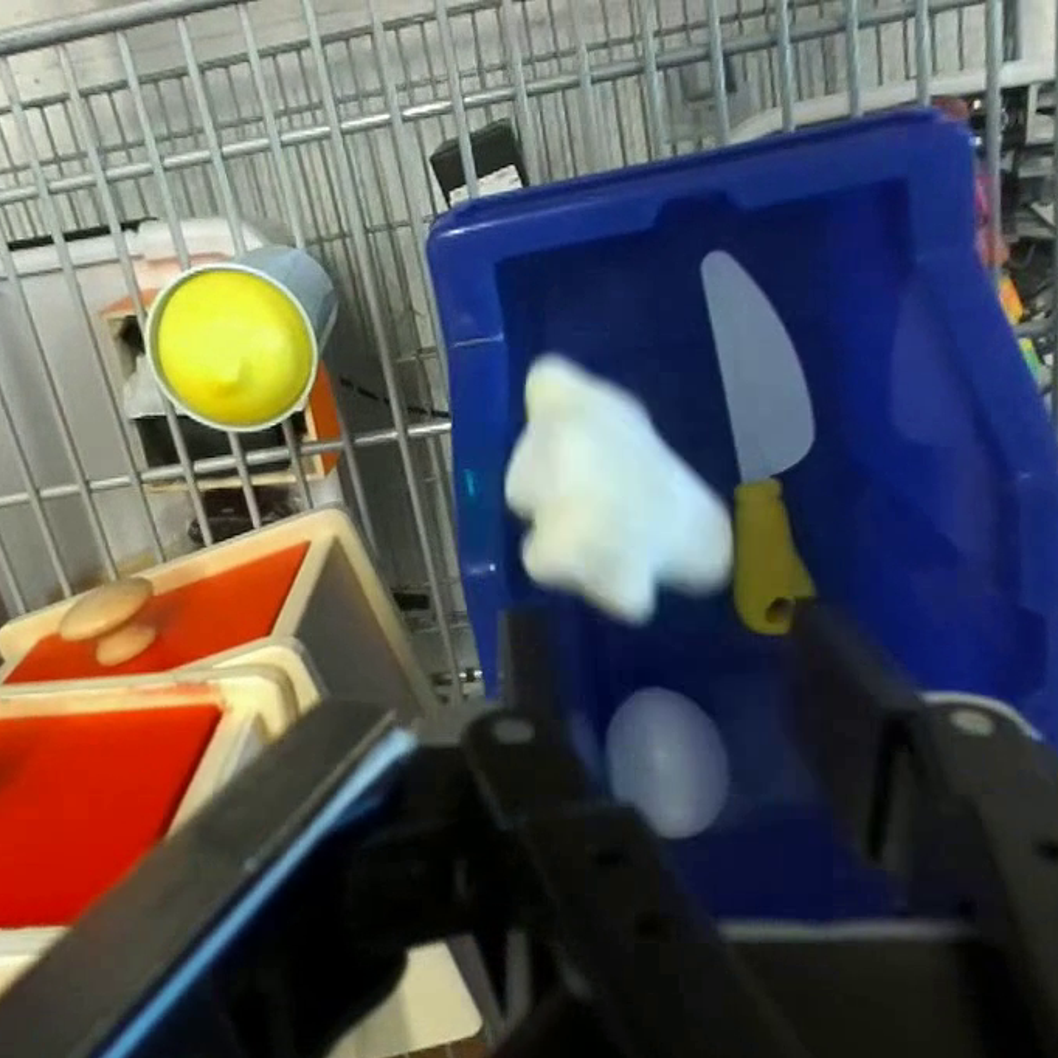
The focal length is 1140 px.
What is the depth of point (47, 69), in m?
1.027
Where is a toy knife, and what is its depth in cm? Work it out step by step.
Position in the image: (767, 418)
Opposite edges: (735, 444), (812, 436)
Apparent size = sqrt((812 - 735)^2 + (444 - 436)^2) = 77 px
Physical size: about 2.5 cm
Distance = focal length * physical size / apparent size = 1140 * 2.5 / 77 = 37.0 cm
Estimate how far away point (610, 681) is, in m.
0.396
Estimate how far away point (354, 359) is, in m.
0.934
